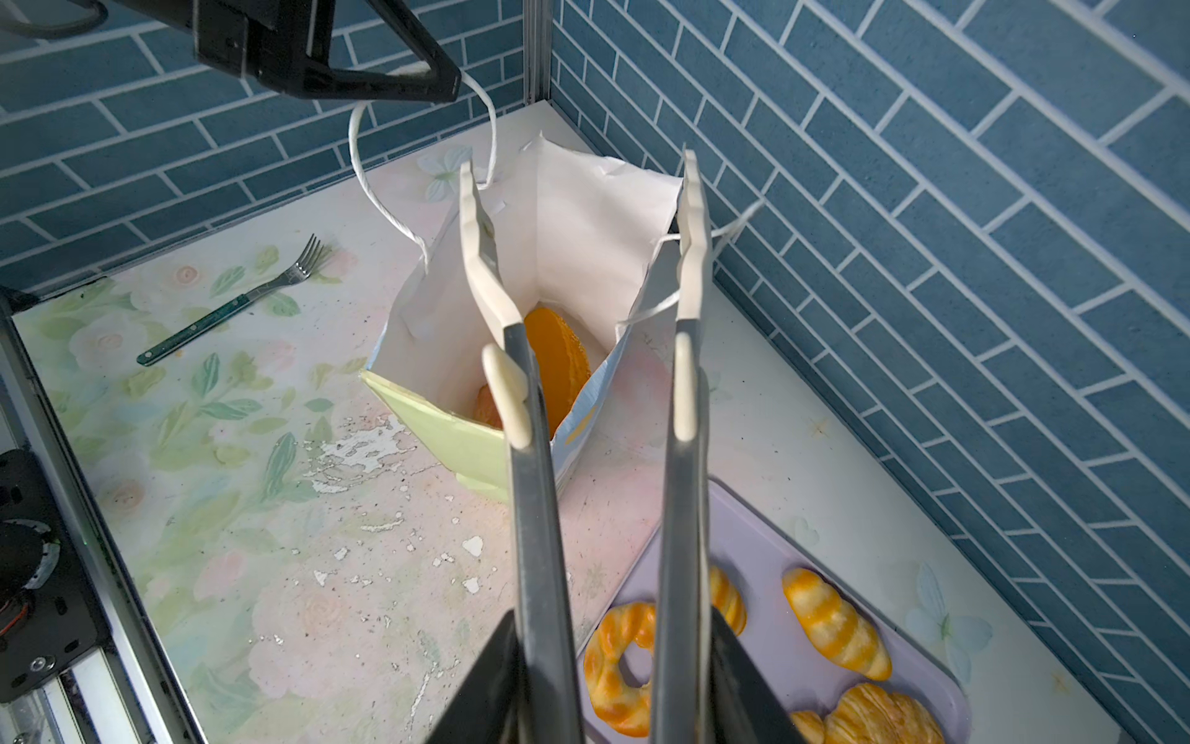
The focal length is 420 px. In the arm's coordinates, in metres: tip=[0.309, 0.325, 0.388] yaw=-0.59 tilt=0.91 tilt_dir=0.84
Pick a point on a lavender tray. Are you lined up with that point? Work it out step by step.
Lavender tray: at (753, 551)
Where the gripper would land if lowered straight down: (535, 603)
Gap right in the image ≈ 0.248 m
Gap up in the image ≈ 0.050 m
Image right, in the arm's axes = (cos(yaw), sin(yaw)) = (cos(-0.59), sin(-0.59)) = (0.831, -0.556)
Image up, in the arm's axes = (-sin(yaw), cos(yaw)) = (0.556, 0.831)
Move = gap right · image right + gap up · image up = 0.248 · (0.831, -0.556) + 0.050 · (0.556, 0.831) = (0.234, -0.096) m
Target = tip + move = (0.309, 0.325) + (0.234, -0.096) = (0.543, 0.229) m
Distance to move = √(0.234² + (-0.096)²) = 0.253 m
Lined up (within 0.02 m)? 0.253 ≥ 0.02, so no
